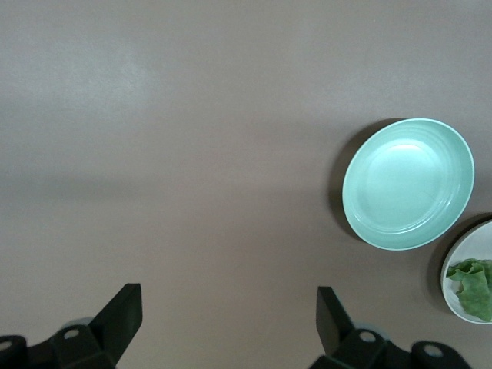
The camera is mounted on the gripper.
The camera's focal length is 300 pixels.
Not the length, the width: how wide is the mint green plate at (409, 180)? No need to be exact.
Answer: 200 mm
